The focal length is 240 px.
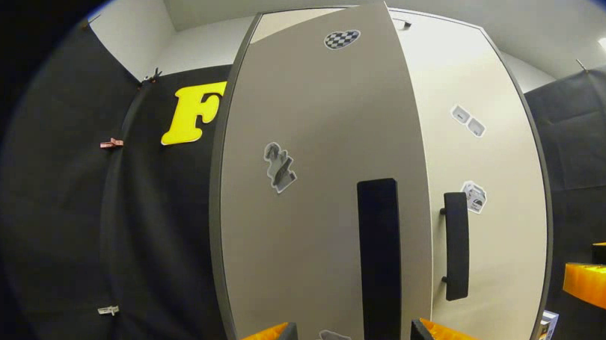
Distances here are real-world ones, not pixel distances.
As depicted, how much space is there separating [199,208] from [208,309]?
0.424 meters

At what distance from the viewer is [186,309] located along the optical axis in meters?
0.679

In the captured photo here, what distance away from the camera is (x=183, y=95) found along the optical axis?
37.79 inches

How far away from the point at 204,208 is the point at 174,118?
467mm

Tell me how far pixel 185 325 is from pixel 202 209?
1.699ft

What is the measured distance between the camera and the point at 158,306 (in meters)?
0.663

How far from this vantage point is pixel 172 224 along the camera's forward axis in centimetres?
78.2

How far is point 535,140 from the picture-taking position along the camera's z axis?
0.225 meters

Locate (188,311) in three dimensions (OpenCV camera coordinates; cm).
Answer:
(-46.5, 55.5, 67.8)

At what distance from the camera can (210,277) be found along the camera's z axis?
0.734 meters

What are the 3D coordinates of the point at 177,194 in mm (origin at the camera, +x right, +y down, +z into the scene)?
(-478, 81, 819)

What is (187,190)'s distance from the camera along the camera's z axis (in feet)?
2.717

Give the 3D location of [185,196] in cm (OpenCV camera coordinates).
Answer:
(-44.3, 9.3, 82.1)

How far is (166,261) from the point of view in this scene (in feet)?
2.403

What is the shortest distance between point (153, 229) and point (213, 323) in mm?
457

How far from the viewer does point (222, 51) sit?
1.342 m
